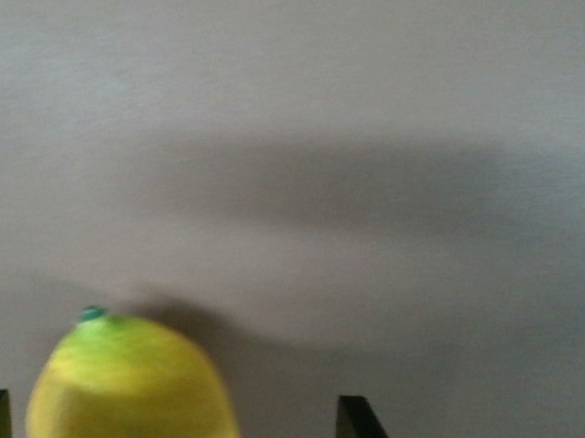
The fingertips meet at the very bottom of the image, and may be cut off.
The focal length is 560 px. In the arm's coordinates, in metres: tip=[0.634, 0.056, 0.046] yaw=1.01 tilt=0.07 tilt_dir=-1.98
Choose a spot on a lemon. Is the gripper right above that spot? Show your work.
Lemon: at (135, 432)
Spot straight below the gripper: (174, 423)
Error right in the picture ≈ -0.009 m
Error up in the picture ≈ 0.005 m
Picture right, in the arm's axes = (cos(yaw), sin(yaw)) = (cos(1.01), sin(1.01)) = (0.532, 0.847)
Picture up, in the arm's axes = (-sin(yaw), cos(yaw)) = (-0.847, 0.532)
Move = error right × picture right + error up × picture up = -0.009 × (0.532, 0.847) + 0.005 × (-0.847, 0.532) = (-0.009, -0.005) m
Target = tip + move = (0.634, 0.056) + (-0.009, -0.005) = (0.625, 0.051) m
Distance to move = √((-0.009)² + (-0.005)²) = 0.010 m
Lined up (within 0.02 m)? 0.010 < 0.02, so yes
